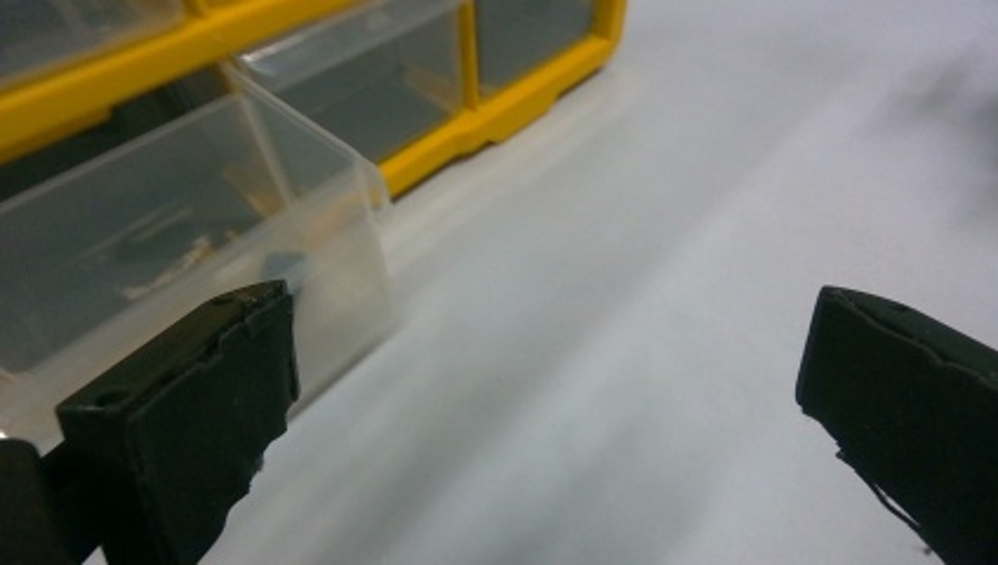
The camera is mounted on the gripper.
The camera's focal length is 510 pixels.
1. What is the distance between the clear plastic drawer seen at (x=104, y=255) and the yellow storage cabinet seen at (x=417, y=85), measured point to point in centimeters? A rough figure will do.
roughly 16 cm
